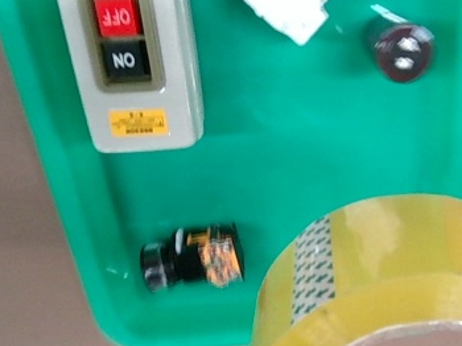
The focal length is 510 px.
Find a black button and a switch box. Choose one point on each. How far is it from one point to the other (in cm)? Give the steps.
Black button: at (127, 60), depth ≈ 25.7 cm
Switch box: at (123, 3), depth ≈ 24.6 cm
Offset in the image plane ≈ 2.4 cm
Depth offset = 25.7 − 24.6 = 1.1 cm
Distance = √(offset in the image plane² + depth offset²) = √(2.4² + 1.1²) = 2.6 cm
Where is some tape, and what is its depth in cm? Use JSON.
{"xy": [394, 267], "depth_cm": 12.3}
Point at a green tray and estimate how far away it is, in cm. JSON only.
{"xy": [312, 135], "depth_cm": 33.6}
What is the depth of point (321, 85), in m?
0.32
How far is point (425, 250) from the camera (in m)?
0.13
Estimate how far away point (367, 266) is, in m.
0.13
